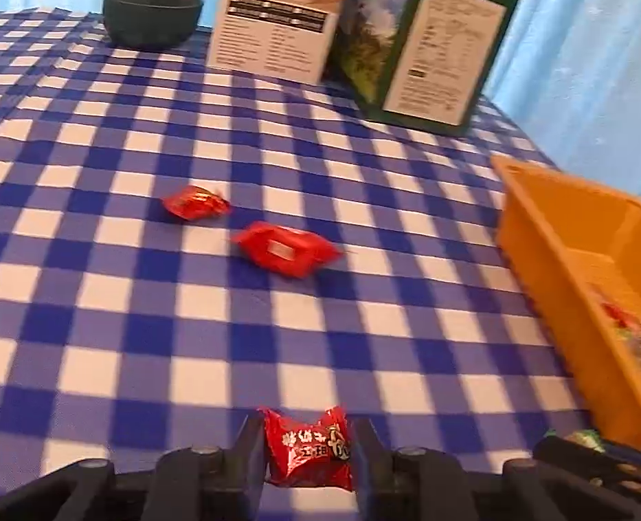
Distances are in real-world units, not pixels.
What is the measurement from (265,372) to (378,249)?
0.146m

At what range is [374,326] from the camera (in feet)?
1.011

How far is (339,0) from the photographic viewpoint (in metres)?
0.520

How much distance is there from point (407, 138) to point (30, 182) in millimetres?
371

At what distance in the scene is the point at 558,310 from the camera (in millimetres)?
332

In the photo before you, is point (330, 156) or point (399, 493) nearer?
point (399, 493)

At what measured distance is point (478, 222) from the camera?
0.442 meters

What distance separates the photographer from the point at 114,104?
42.6 centimetres

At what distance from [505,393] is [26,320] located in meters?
0.280

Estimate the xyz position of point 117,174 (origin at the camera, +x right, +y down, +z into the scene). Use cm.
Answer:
(-14.7, -6.5, 35.0)

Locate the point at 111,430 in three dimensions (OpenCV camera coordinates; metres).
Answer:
(-0.095, 0.076, 0.210)

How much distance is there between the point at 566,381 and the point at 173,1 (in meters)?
0.566

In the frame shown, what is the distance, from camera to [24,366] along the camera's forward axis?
21.9 centimetres

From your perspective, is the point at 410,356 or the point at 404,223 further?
the point at 404,223

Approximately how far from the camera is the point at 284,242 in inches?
12.03

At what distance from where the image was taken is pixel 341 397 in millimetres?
261

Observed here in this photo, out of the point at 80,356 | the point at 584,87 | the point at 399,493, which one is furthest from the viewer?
the point at 584,87

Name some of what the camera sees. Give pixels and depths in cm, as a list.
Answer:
- white carton (281,0): 51.4 cm
- blue-and-white checked tablecloth (3,309): 23.8 cm
- red-wrapped candy (308,448): 12.8 cm
- larger flat packet (286,249): 30.6 cm
- green carton (429,34): 48.1 cm
